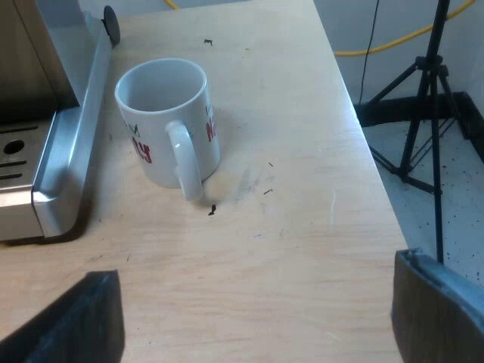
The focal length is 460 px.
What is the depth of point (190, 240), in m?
0.409
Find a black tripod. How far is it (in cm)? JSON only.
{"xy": [423, 97], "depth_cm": 121.8}
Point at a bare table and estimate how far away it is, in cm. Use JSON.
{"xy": [302, 249], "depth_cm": 39.3}
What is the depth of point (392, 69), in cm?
134.7
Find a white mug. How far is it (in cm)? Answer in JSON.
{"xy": [162, 113], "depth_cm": 38.3}
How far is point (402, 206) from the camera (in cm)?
134.9
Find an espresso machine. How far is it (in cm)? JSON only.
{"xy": [46, 166], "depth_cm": 40.4}
